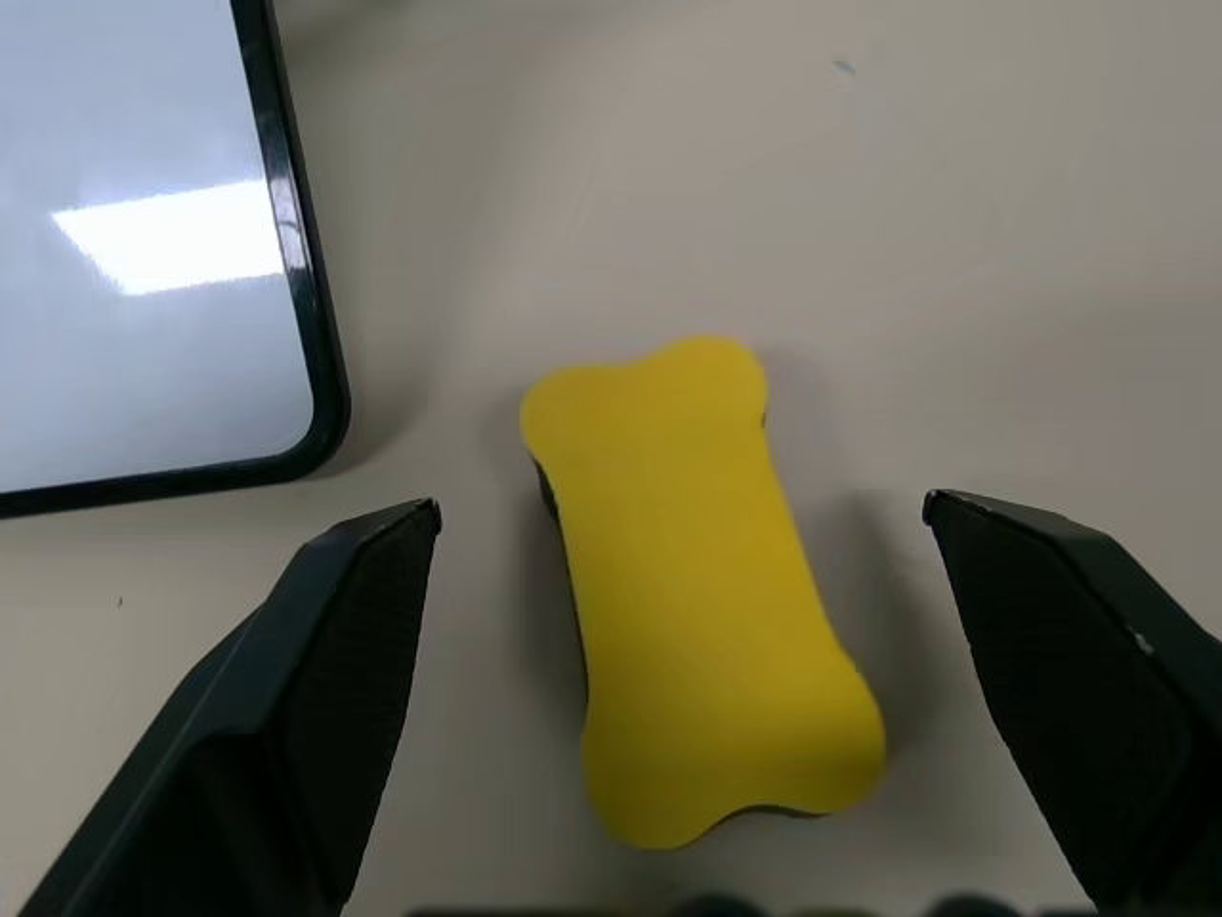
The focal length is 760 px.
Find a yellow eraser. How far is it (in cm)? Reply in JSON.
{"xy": [728, 707], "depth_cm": 9.0}
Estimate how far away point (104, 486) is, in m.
0.106
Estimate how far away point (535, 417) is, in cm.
10.6
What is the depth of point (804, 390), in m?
0.120
